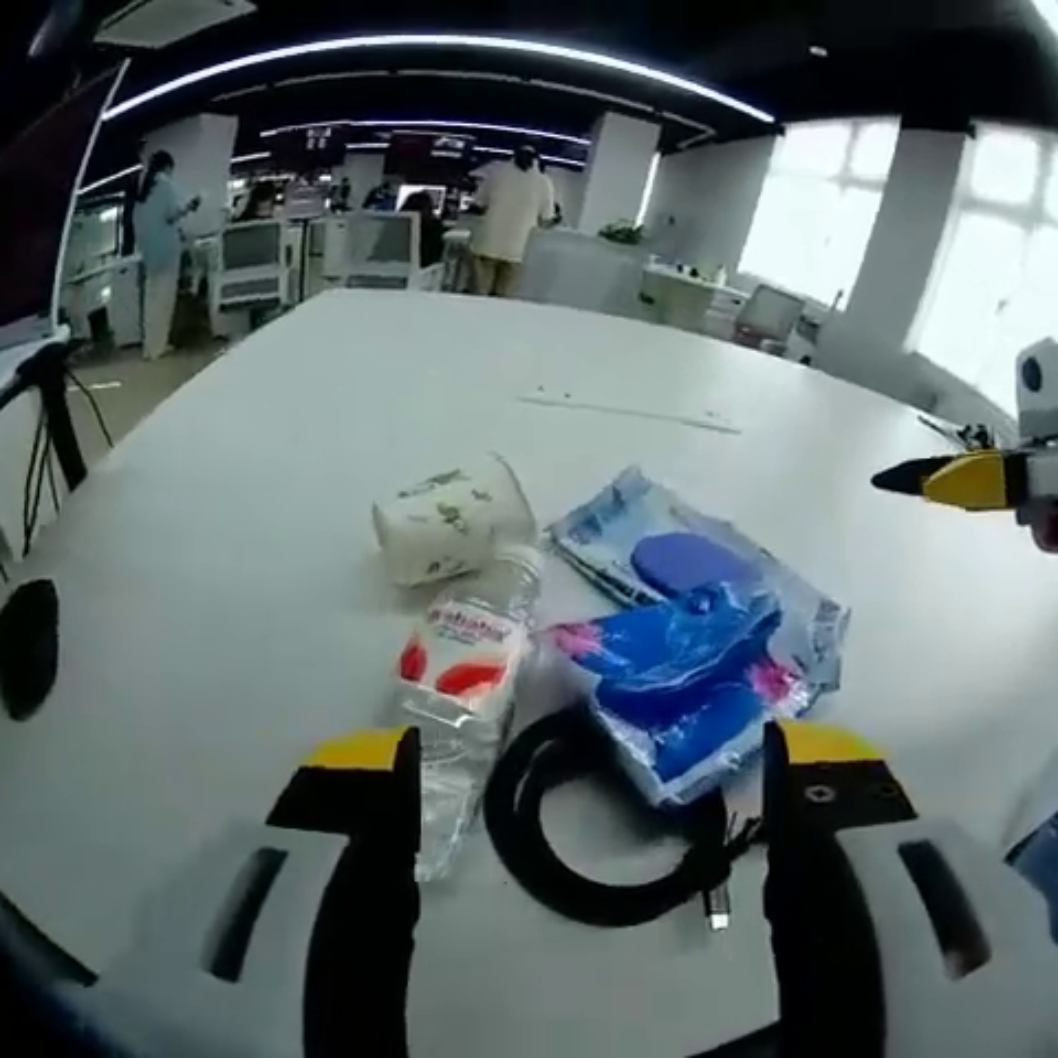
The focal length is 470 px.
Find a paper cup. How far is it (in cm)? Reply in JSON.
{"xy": [441, 527], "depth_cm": 24.1}
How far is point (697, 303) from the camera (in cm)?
316.5
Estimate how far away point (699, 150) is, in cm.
461.7
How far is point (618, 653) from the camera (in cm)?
20.7
